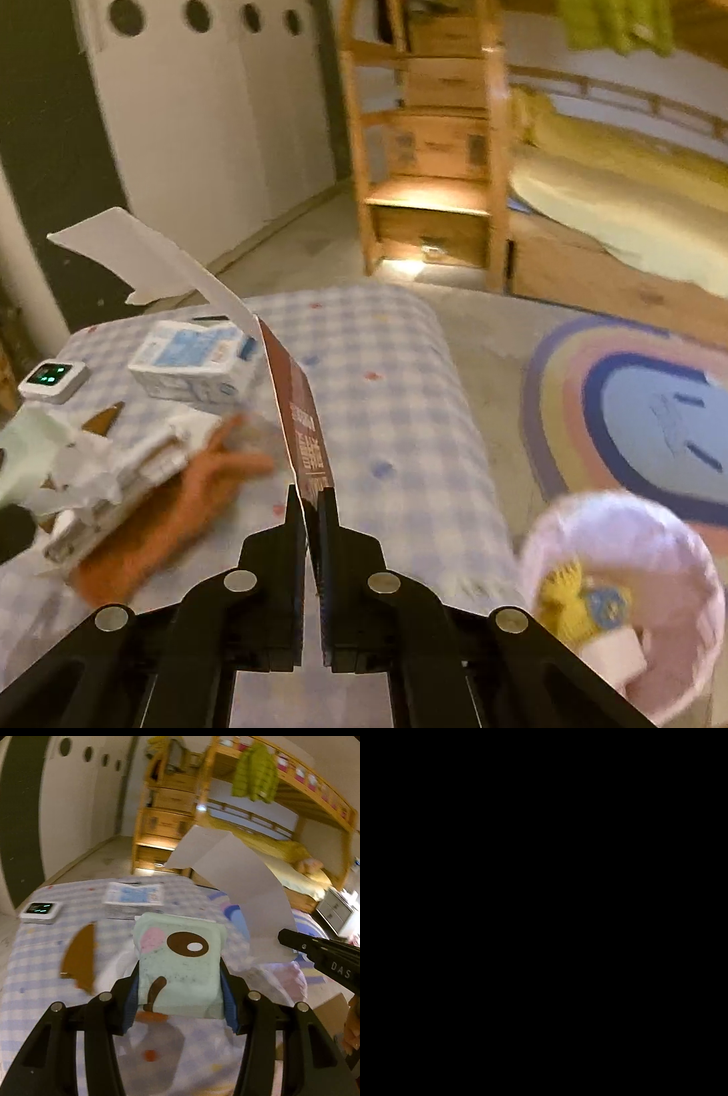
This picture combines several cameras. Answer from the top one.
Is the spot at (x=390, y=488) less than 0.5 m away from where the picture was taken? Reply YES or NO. YES.
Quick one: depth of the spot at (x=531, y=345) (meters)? 1.08 m.
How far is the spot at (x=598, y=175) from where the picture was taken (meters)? 1.30 m.
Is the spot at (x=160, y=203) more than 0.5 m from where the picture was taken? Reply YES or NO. YES.
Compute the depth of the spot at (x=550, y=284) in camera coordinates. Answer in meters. 1.21 m.
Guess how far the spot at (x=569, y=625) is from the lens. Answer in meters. 0.39 m.
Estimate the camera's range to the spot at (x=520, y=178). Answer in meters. 1.07 m.
